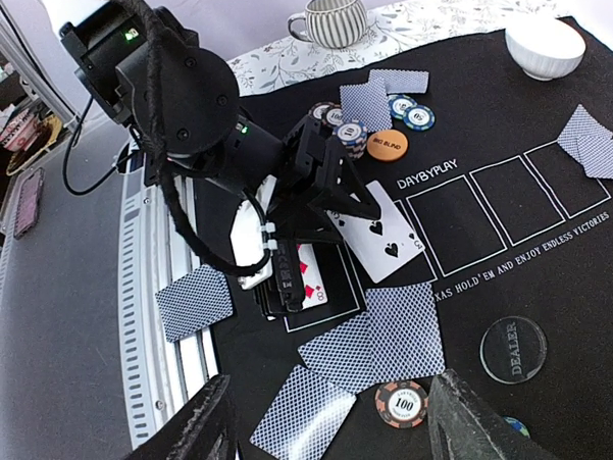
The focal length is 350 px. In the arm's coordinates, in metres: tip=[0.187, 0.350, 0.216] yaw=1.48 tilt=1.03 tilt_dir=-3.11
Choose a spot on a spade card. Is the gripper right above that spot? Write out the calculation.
Spade card: pixel (386, 243)
Going straight down, the gripper lands at: (381, 403)
Error right in the picture ≈ 0.015 m
Error up in the picture ≈ 0.151 m
Picture right, in the arm's axes = (cos(yaw), sin(yaw)) = (cos(1.48), sin(1.48)) = (0.091, 0.996)
Picture up, in the arm's axes = (-sin(yaw), cos(yaw)) = (-0.996, 0.091)
Move = error right · picture right + error up · picture up = 0.015 · (0.091, 0.996) + 0.151 · (-0.996, 0.091) = (-0.149, 0.029) m
New position = tip + move = (0.187, 0.350) + (-0.149, 0.029) = (0.038, 0.379) m
Length of the move = √((-0.149)² + 0.029²) = 0.152 m
Lined up (within 0.02 m)? 0.152 ≥ 0.02, so no
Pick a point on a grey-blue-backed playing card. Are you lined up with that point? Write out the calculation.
Grey-blue-backed playing card: pixel (309, 409)
Going straight down, the gripper lands at: (381, 403)
Error right in the picture ≈ -0.062 m
Error up in the picture ≈ -0.002 m
Picture right, in the arm's axes = (cos(yaw), sin(yaw)) = (cos(1.48), sin(1.48)) = (0.091, 0.996)
Picture up, in the arm's axes = (-sin(yaw), cos(yaw)) = (-0.996, 0.091)
Move = error right · picture right + error up · picture up = -0.062 · (0.091, 0.996) + (-0.002) · (-0.996, 0.091) = (-0.004, -0.062) m
New position = tip + move = (0.187, 0.350) + (-0.004, -0.062) = (0.183, 0.288) m
Length of the move = √((-0.004)² + (-0.062)²) = 0.062 m
Lined up (within 0.02 m)? 0.062 ≥ 0.02, so no
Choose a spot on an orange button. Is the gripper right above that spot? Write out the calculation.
Orange button: pixel (389, 144)
Going straight down, the gripper lands at: (381, 403)
Error right in the picture ≈ 0.034 m
Error up in the picture ≈ 0.276 m
Picture right, in the arm's axes = (cos(yaw), sin(yaw)) = (cos(1.48), sin(1.48)) = (0.091, 0.996)
Picture up, in the arm's axes = (-sin(yaw), cos(yaw)) = (-0.996, 0.091)
Move = error right · picture right + error up · picture up = 0.034 · (0.091, 0.996) + 0.276 · (-0.996, 0.091) = (-0.272, 0.059) m
New position = tip + move = (0.187, 0.350) + (-0.272, 0.059) = (-0.085, 0.409) m
Length of the move = √((-0.272)² + 0.059²) = 0.278 m
Lined up (within 0.02 m)? 0.278 ≥ 0.02, so no
